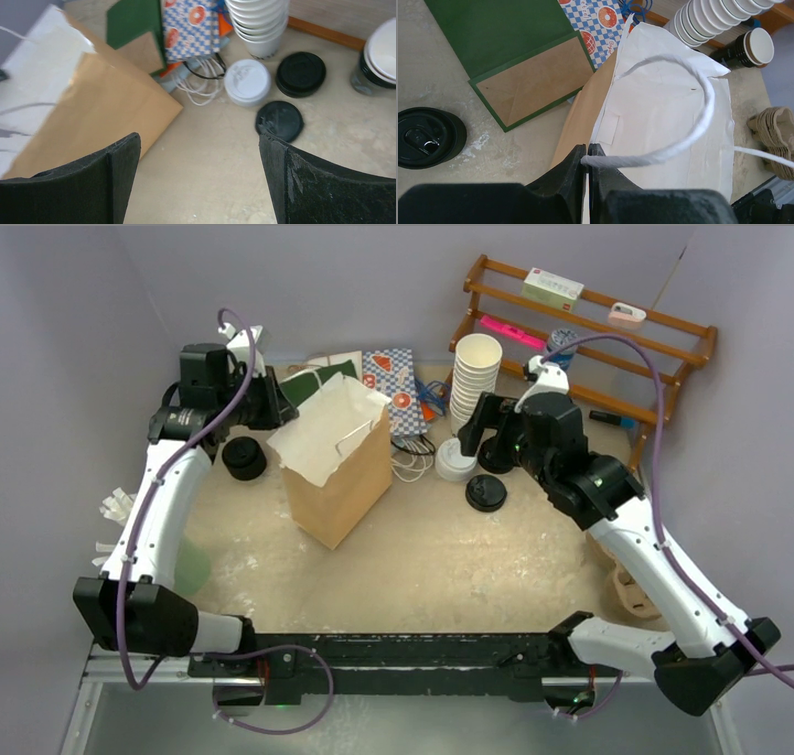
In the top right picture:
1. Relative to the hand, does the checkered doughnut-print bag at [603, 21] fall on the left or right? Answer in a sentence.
To grasp the checkered doughnut-print bag at [603, 21], the jaws have to slide right.
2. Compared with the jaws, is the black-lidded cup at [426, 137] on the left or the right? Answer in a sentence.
To line up with the black-lidded cup at [426, 137], the gripper must shift left.
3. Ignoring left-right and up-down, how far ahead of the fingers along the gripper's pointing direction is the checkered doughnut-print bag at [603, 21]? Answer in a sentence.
The approach-axis offset between the TCP and the checkered doughnut-print bag at [603, 21] is 0.354 m.
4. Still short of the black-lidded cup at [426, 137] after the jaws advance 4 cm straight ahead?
Yep
